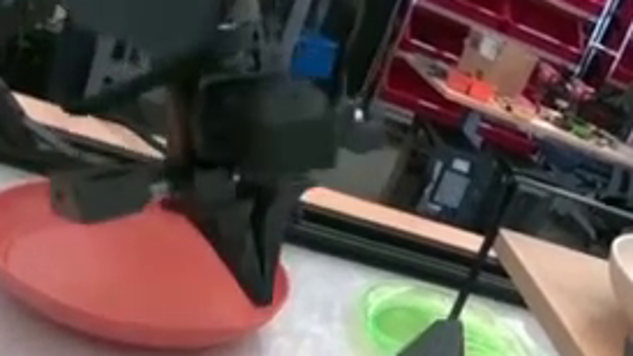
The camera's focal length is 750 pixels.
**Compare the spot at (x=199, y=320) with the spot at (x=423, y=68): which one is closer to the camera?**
the spot at (x=199, y=320)

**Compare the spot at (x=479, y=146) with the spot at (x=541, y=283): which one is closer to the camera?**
the spot at (x=541, y=283)

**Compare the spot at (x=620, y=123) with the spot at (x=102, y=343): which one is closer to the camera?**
the spot at (x=102, y=343)

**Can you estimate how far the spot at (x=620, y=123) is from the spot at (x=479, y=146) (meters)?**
~0.8 m

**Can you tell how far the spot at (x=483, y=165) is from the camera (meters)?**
~2.8 m

